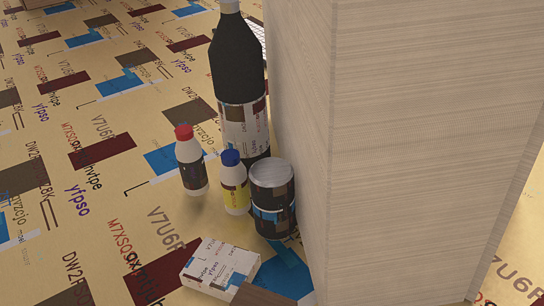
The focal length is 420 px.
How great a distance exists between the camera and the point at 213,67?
66.9 centimetres

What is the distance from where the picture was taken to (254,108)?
2.316 ft

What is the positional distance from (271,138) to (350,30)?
57.7cm

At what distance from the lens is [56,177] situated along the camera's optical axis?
2.679ft

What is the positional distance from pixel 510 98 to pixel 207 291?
44.2 cm

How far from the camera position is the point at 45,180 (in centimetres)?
81.2

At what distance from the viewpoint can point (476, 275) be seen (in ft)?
1.74

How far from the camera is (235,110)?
70.1 cm

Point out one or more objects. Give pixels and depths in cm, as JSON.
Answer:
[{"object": "box", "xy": [220, 269], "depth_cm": 59.7}, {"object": "can", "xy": [273, 197], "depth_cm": 60.0}, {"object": "bottle", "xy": [239, 85], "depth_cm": 67.1}]

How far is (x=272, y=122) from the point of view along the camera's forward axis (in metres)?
0.89

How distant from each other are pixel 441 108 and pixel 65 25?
143.7 cm

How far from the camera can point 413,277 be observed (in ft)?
1.68

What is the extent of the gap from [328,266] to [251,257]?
16.8 centimetres

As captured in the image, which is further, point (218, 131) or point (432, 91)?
point (218, 131)

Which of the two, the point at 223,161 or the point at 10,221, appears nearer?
the point at 223,161

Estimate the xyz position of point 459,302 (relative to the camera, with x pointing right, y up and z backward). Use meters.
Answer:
(0.250, -0.199, -0.564)

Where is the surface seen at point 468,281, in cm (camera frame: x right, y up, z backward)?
(24.9, -16.3, -53.5)

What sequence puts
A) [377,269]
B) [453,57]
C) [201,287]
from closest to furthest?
[453,57], [377,269], [201,287]
